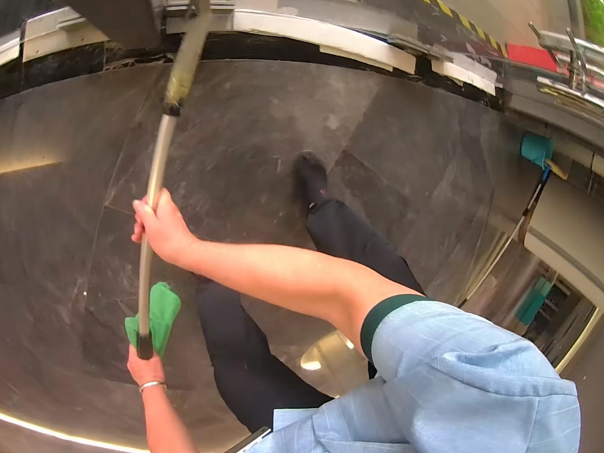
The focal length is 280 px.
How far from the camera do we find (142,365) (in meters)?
0.47

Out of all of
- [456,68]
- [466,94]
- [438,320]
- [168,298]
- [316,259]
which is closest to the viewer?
[438,320]

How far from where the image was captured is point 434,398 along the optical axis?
13.9 centimetres

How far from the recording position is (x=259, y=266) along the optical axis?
0.33 m

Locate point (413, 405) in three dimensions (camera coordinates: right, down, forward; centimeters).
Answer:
(7.9, 12.2, 15.0)

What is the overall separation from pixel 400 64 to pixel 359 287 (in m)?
0.88

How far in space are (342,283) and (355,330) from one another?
0.178 ft

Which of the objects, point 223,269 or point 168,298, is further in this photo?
point 168,298

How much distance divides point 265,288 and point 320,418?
0.570ft

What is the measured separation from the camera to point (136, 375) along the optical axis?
1.502 ft

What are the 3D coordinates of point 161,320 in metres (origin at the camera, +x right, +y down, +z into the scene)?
(-0.356, 0.239, 0.608)

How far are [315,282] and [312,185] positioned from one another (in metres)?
0.61

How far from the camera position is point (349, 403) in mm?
256

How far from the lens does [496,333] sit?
0.17 metres

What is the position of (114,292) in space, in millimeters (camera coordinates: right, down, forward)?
(-641, 226, 766)

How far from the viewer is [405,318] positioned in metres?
0.23

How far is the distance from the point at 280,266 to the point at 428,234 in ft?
4.18

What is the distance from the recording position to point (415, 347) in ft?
0.66

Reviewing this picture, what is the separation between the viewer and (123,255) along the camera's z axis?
71.5cm

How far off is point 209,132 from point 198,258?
46.4 centimetres

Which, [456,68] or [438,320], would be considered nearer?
[438,320]

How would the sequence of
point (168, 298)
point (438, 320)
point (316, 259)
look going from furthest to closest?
point (168, 298)
point (316, 259)
point (438, 320)

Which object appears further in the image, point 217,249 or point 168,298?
point 168,298
